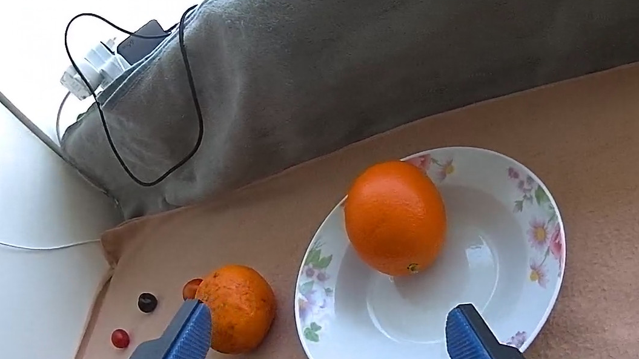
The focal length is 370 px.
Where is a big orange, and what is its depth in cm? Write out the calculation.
Position in the image: (395, 221)
Endpoints: (385, 162), (405, 275)
Size in the image = √((405 - 385)² + (275 - 162)²) = 115 px
Physical size ≈ 7.1 cm
Depth = focal length × physical size / size in the image = 370 × 7.1 / 115 = 22.8 cm
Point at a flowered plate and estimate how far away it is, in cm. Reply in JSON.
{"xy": [372, 330], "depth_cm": 23.4}
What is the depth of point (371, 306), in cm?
24.9
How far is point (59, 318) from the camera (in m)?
0.450
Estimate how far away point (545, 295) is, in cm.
16.2
